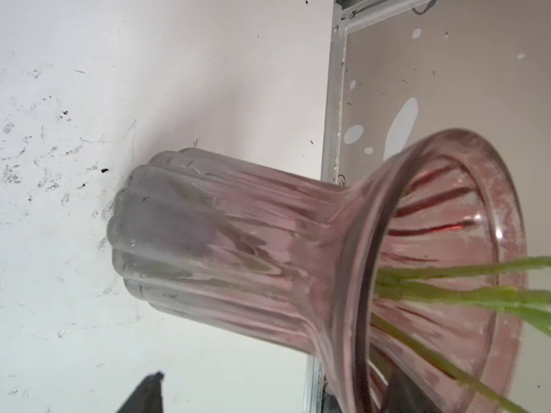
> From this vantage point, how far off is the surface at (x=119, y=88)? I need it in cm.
~25.4 cm
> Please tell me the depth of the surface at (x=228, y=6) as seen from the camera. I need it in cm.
~29.9 cm
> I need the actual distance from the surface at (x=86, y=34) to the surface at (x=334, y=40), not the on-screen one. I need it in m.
~0.242 m
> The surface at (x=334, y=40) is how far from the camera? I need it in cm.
~38.5 cm
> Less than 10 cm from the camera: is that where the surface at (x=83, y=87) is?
No
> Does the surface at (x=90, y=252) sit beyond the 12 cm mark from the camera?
Yes
